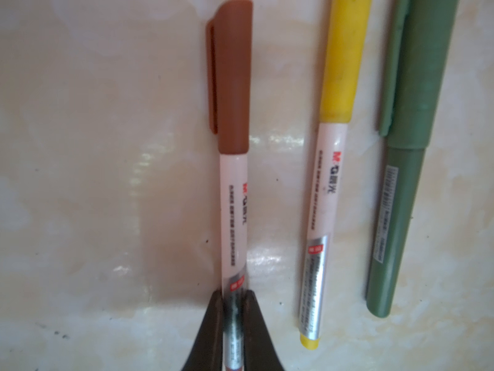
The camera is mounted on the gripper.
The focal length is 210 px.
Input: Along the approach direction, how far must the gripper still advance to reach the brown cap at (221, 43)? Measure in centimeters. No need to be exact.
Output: 1
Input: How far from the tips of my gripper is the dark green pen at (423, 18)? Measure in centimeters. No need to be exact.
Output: 12
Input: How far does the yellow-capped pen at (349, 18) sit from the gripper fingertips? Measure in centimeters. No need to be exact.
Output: 11
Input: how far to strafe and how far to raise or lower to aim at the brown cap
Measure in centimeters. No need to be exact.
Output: 0 to the left; 9 up
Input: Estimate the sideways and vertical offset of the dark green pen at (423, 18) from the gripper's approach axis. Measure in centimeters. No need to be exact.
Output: 6 to the right; 10 up
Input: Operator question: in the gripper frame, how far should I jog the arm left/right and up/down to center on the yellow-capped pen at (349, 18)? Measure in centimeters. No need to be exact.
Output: 4 to the right; 10 up
